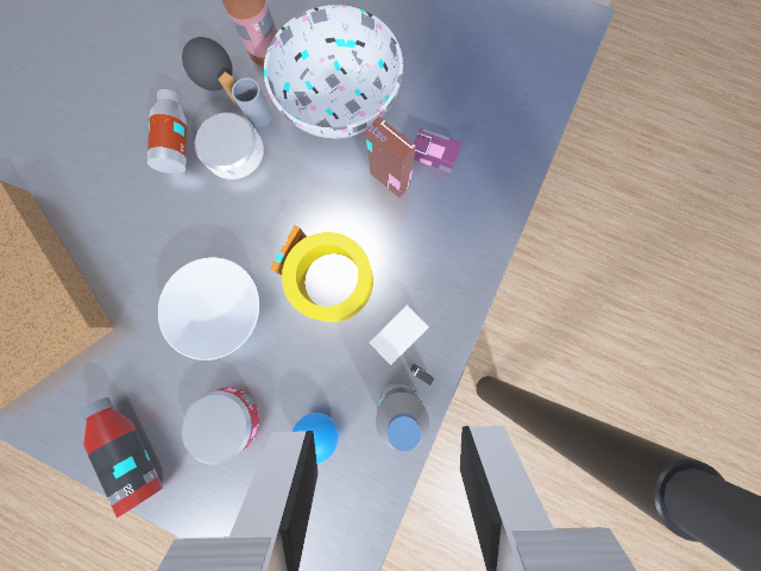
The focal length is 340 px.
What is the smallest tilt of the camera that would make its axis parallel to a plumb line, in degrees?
8

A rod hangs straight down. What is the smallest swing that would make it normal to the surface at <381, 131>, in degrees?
1

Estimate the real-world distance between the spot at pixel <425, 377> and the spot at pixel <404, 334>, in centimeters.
5.5

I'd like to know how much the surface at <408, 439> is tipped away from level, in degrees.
0

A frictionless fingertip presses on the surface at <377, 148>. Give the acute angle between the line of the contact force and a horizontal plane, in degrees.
1

